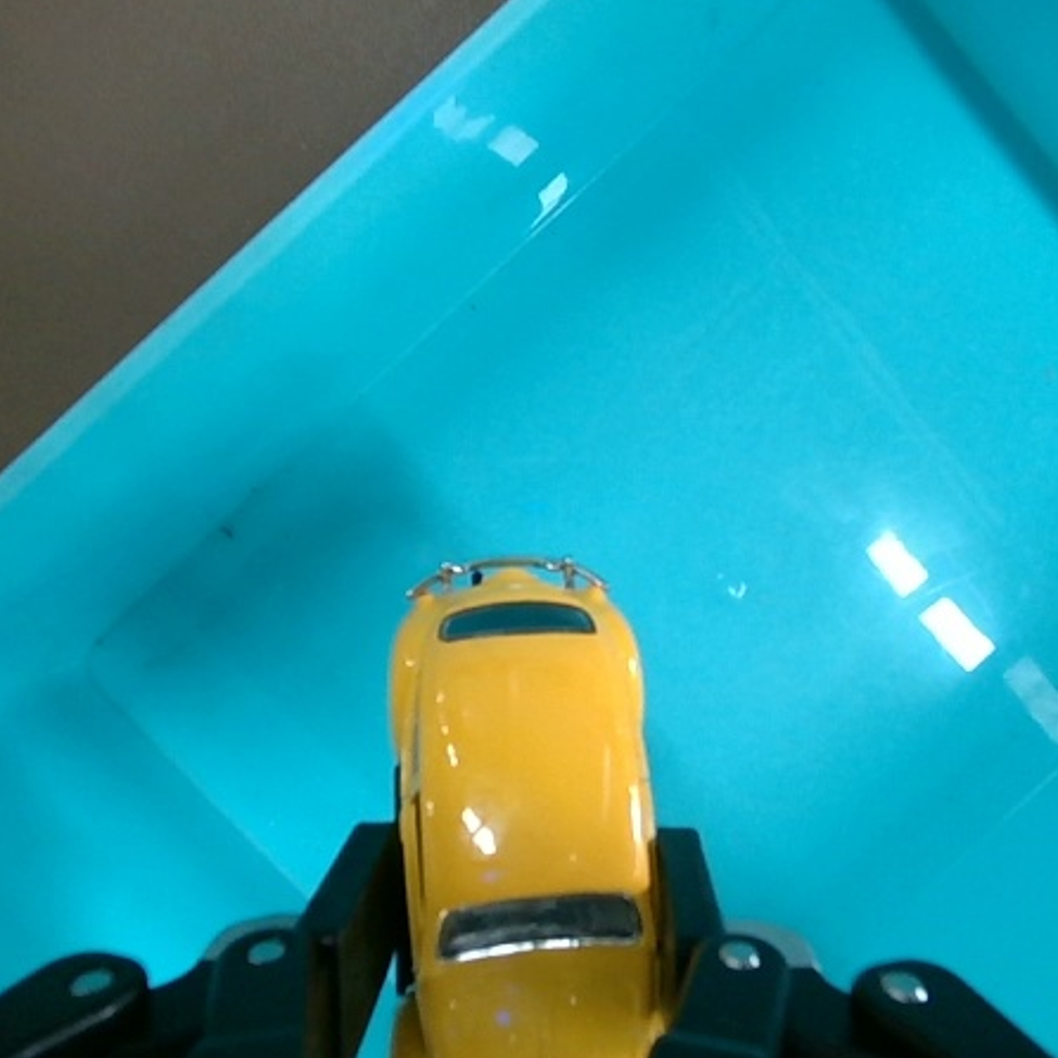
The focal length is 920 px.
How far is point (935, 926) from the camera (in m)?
0.26
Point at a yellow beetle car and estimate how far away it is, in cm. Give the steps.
Location: (525, 812)
Edge pixels: (402, 833), (653, 833)
Size in pixels = 653 - 402 = 251 px
Actual size ≈ 3.8 cm
Distance from the camera = focal length × actual size / size in pixels = 920 × 3.8 / 251 = 13.9 cm
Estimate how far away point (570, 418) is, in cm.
25.9
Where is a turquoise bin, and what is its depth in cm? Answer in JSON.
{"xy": [888, 314], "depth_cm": 26.1}
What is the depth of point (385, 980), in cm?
14.9
